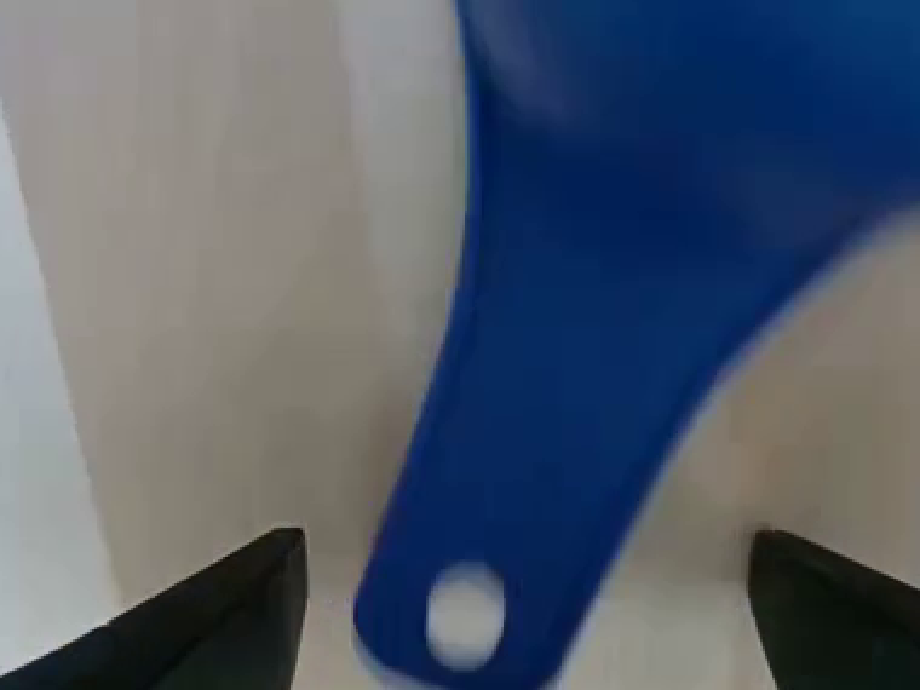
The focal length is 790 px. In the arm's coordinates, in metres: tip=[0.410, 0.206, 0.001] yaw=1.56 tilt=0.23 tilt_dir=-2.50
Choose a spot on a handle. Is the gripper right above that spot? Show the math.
Handle: at (483, 548)
Where the gripper would land: (525, 546)
Error right in the image ~ -0.006 m
Error up in the image ~ -0.001 m
Image right, in the arm's axes = (cos(yaw), sin(yaw)) = (cos(1.56), sin(1.56)) = (0.011, 1.000)
Image up, in the arm's axes = (-sin(yaw), cos(yaw)) = (-1.000, 0.011)
Move = error right * image right + error up * image up = -0.006 * (0.011, 1.000) + (-0.001) * (-1.000, 0.011) = (0.001, -0.006) m
Target = tip + move = (0.410, 0.206) + (0.001, -0.006) = (0.411, 0.200) m
Length of the move = sqrt(0.001**2 + (-0.006)**2) = 0.006 m
Lined up (within 0.02 m)? 0.006 < 0.02, so yes
